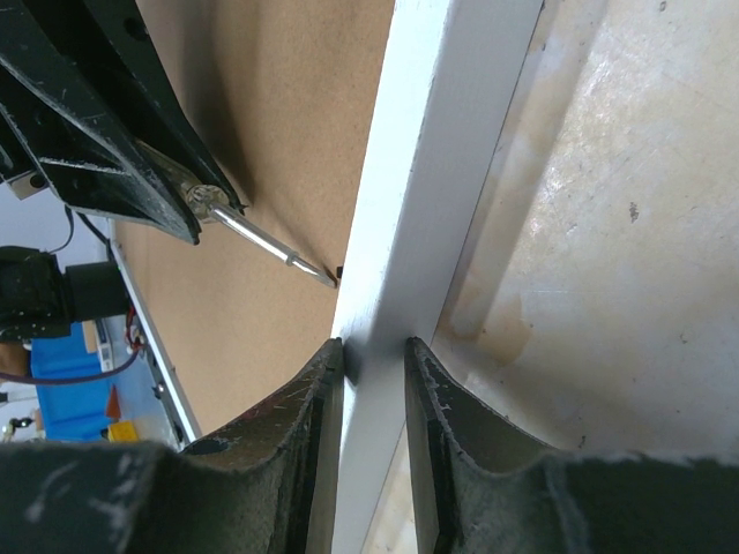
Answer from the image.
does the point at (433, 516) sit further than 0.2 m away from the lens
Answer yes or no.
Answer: No.
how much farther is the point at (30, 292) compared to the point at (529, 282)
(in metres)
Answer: 0.370 m.
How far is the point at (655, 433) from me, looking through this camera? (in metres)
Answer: 0.098 m.
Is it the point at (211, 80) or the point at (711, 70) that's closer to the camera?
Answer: The point at (711, 70).
